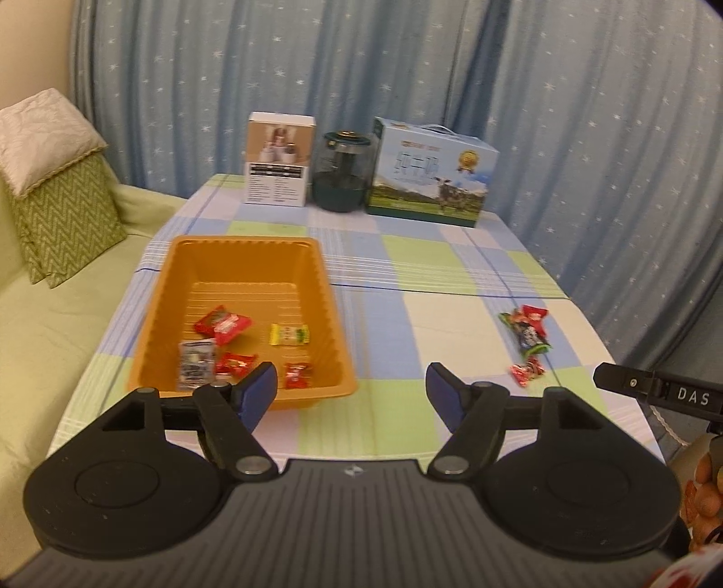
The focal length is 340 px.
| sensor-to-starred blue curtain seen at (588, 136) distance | 74 cm |
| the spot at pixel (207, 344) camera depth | 35 cm |
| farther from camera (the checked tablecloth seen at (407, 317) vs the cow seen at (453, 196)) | The cow |
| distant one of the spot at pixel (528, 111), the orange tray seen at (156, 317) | The spot at pixel (528, 111) |
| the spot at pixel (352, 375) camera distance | 31 cm |
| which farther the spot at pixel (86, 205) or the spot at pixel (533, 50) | The spot at pixel (86, 205) |
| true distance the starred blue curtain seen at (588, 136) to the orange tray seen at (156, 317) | 110 cm |
